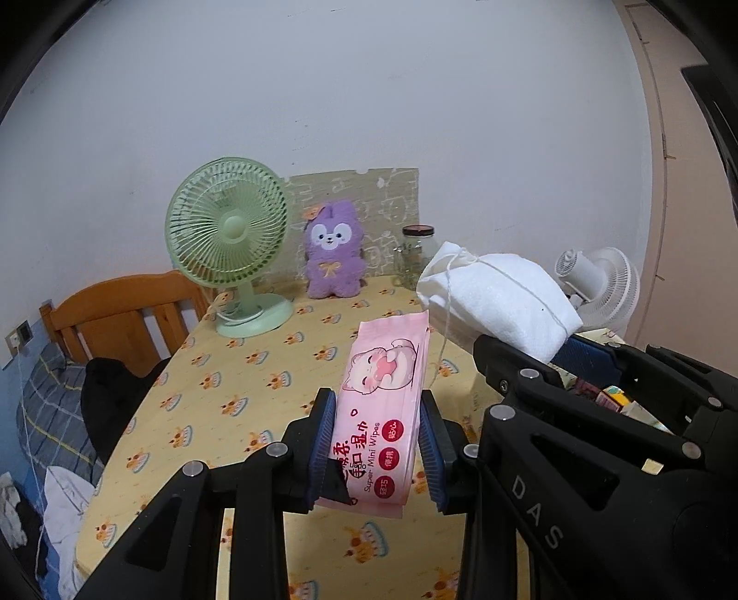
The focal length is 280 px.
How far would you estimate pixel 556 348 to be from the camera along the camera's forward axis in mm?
106

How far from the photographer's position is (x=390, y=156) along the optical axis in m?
0.60

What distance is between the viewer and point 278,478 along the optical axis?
0.07 m

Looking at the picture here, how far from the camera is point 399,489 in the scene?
0.287ft

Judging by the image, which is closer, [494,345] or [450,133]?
[494,345]

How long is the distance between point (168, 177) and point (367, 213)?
0.55 m

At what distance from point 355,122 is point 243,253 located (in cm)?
42.4

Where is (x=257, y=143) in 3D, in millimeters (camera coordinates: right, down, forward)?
(-275, -430, 542)

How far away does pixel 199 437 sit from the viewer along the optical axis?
0.29m

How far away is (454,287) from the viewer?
120mm

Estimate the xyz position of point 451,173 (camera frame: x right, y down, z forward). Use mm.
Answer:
(202, -380, 633)

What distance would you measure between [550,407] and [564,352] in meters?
0.07

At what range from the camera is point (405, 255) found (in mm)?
619

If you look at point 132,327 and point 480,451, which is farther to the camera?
point 132,327

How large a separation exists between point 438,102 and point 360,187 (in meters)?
0.31

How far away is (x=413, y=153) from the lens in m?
0.60

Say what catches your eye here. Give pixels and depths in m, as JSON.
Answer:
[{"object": "table", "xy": [258, 369], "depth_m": 0.410}, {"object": "pink wipes pack", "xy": [385, 406], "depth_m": 0.106}]

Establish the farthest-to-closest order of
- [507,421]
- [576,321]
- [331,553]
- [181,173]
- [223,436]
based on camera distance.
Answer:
[181,173] → [223,436] → [331,553] → [576,321] → [507,421]
